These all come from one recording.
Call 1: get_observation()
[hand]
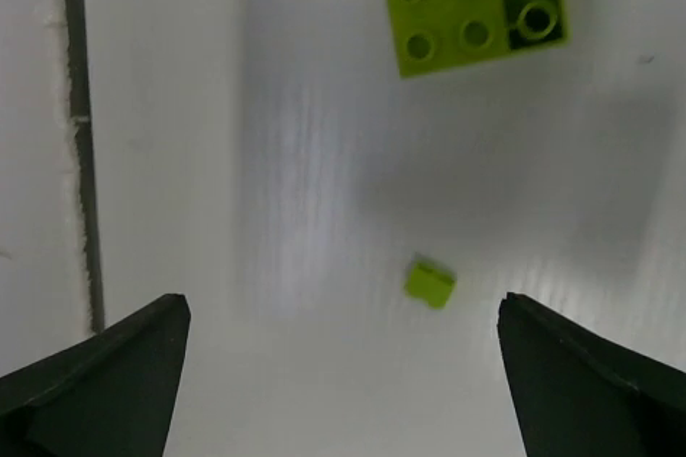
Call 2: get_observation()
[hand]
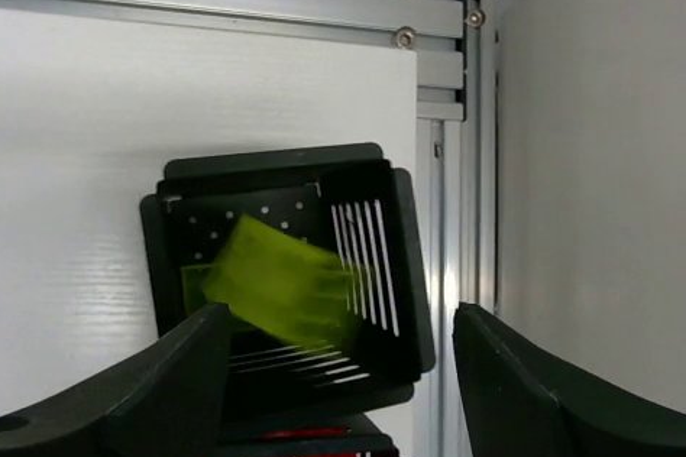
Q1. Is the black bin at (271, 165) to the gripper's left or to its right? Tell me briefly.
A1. Left, as far as I can tell.

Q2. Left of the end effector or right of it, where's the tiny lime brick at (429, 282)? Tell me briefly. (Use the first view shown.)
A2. It's right for the tiny lime brick at (429, 282).

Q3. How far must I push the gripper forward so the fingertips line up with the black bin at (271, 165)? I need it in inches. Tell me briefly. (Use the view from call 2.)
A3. That'd be 1.8in.

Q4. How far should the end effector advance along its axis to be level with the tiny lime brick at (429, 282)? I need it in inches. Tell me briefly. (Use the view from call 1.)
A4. Close to 1.3in.

